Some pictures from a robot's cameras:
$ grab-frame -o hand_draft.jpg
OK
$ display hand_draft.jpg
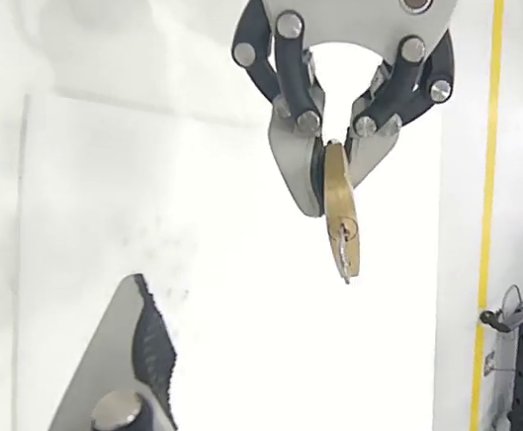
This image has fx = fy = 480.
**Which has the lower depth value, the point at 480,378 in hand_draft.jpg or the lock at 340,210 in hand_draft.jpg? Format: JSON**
{"answer": "lock at 340,210 in hand_draft.jpg"}

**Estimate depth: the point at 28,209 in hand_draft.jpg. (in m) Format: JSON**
{"answer_m": 0.30}

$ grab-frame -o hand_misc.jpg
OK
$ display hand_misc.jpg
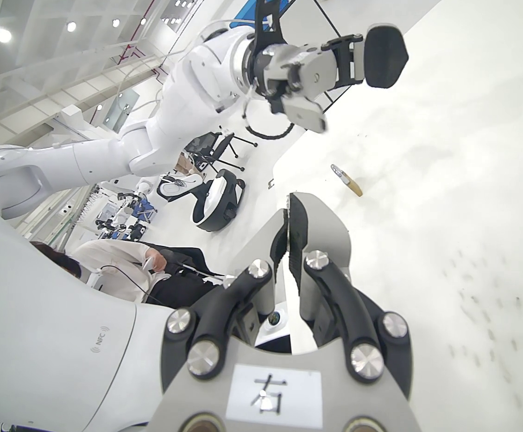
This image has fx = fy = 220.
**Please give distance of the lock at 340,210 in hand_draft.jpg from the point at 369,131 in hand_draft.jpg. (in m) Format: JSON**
{"answer_m": 0.03}

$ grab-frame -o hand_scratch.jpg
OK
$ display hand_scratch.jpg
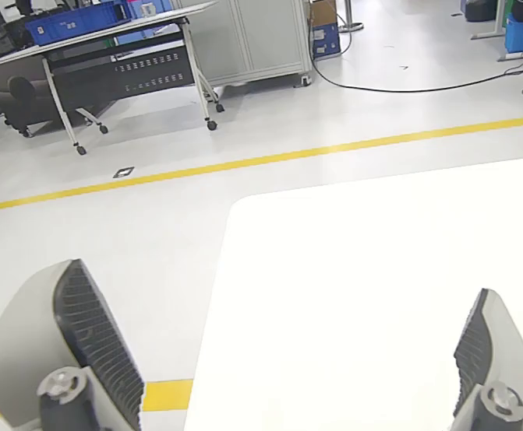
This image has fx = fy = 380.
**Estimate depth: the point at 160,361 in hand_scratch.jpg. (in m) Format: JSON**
{"answer_m": 1.32}

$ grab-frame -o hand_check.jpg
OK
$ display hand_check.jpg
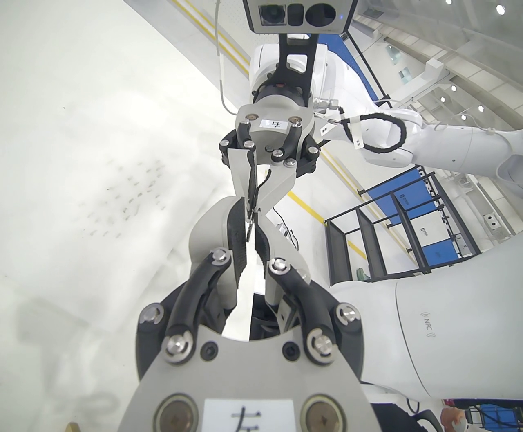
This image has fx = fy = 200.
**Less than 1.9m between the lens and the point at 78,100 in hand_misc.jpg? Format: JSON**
{"answer": false}

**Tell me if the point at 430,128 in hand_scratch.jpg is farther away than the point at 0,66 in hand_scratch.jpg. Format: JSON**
{"answer": false}

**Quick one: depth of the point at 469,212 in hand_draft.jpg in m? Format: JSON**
{"answer_m": 2.09}

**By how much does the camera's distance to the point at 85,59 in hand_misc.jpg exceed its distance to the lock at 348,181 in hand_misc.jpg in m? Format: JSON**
{"answer_m": 3.82}

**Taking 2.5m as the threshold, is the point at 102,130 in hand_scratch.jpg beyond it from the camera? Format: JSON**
{"answer": true}

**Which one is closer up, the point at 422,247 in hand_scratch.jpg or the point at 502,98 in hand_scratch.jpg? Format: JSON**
{"answer": "point at 422,247 in hand_scratch.jpg"}

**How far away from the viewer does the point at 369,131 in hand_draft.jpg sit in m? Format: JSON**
{"answer_m": 0.18}

